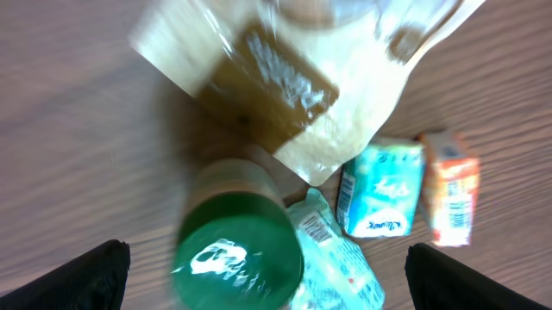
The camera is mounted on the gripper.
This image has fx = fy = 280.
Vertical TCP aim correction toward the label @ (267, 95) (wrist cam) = Up
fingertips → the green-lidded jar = 0.04 m
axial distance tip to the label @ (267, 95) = 0.10 m
